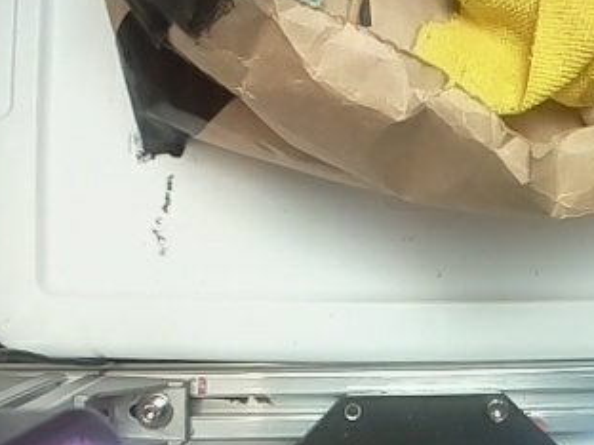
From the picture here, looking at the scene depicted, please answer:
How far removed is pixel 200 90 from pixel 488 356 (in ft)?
0.531

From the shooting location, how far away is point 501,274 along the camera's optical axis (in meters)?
0.266

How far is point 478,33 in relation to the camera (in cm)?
26.2

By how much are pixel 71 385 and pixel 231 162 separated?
4.91 inches

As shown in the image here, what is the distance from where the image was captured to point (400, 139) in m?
0.169

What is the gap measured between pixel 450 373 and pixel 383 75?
0.519ft

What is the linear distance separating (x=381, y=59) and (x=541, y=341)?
16.3 centimetres

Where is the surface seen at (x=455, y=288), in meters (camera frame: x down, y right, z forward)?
(0.028, 0.068, 0.268)

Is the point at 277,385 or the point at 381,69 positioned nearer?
the point at 381,69

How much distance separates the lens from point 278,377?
0.279m

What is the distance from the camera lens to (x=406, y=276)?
0.885 feet

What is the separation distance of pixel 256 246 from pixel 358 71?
0.130 m

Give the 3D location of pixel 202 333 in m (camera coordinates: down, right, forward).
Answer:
(0.049, -0.041, 0.277)

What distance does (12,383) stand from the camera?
0.299 metres

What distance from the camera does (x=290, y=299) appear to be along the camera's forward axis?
0.901 ft

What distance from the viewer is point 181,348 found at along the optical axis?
0.914ft

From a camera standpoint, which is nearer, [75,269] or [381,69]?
[381,69]

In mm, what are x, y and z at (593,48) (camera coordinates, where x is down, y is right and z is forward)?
(-65, 109, 223)

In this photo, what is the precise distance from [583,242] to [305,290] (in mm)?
123

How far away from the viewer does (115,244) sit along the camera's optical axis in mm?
283
